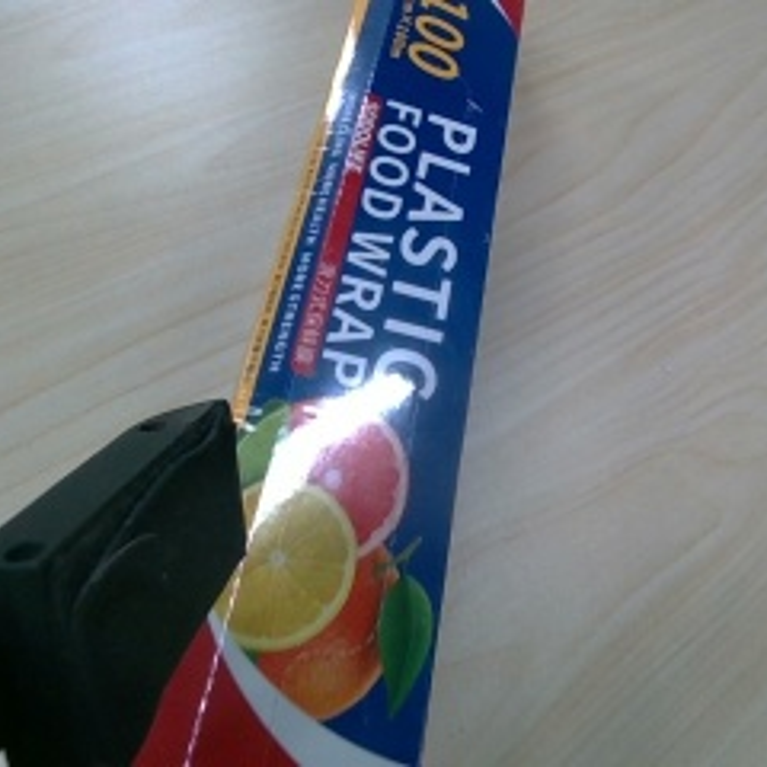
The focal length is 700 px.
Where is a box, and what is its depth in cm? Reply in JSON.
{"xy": [302, 679], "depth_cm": 12.4}
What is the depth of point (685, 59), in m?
0.300
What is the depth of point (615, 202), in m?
0.258
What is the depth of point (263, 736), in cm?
11.9
